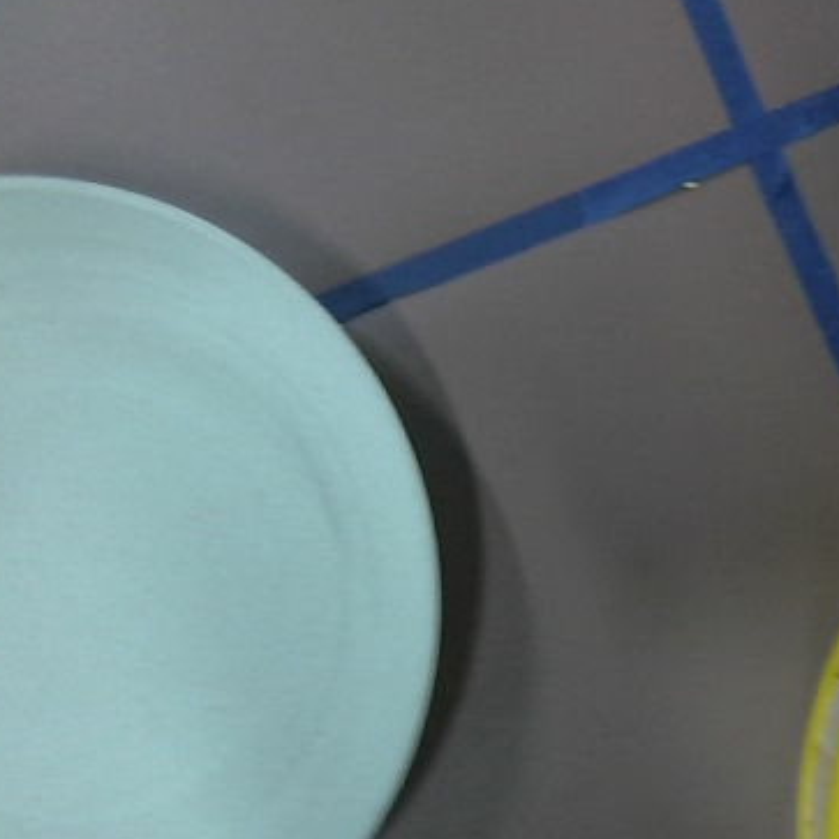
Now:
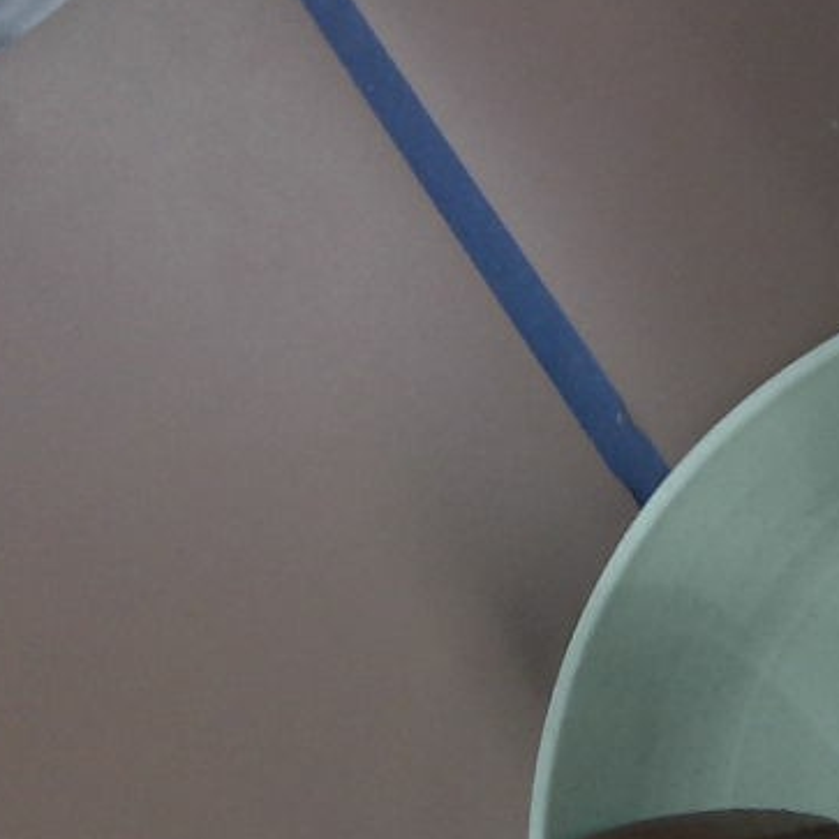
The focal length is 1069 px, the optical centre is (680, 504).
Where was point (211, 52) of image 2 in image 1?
out of view
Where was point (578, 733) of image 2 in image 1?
out of view
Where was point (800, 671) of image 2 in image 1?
out of view
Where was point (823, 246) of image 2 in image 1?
[0, 139]
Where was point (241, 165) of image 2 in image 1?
out of view
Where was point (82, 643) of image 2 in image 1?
out of view
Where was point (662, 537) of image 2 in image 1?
out of view
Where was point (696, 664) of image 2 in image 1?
out of view
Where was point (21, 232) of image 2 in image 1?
out of view
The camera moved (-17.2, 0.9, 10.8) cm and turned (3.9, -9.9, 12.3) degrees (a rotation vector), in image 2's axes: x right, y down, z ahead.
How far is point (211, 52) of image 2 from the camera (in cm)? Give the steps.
Match in image 1: out of view, so can't triangulate
Depth by eye ≈ 24.3 cm
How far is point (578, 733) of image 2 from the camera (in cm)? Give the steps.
Match in image 1: out of view, so can't triangulate
Depth by eye ≈ 18.1 cm
